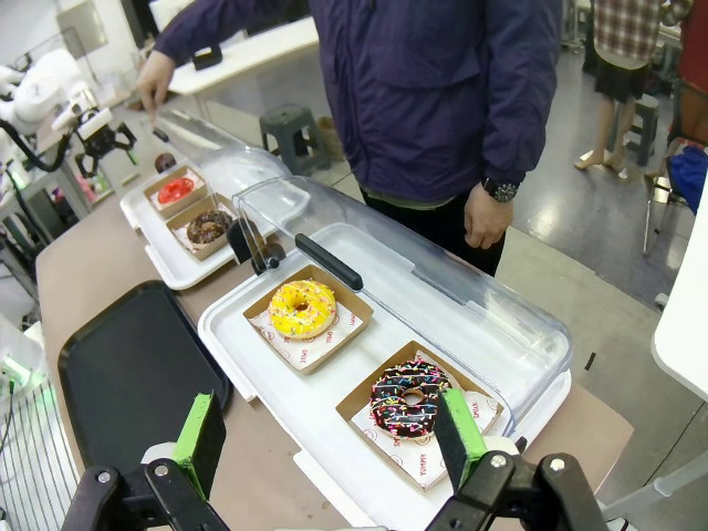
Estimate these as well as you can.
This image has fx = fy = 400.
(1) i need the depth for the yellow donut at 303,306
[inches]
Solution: 22.2 in or so.
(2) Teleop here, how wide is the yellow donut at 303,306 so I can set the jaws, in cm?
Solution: 9.3 cm wide.
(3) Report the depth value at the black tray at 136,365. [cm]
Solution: It's 56.1 cm away.
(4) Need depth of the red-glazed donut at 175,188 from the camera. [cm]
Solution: Roughly 85.2 cm.
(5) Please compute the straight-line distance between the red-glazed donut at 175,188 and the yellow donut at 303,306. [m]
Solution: It comes to 0.511 m.
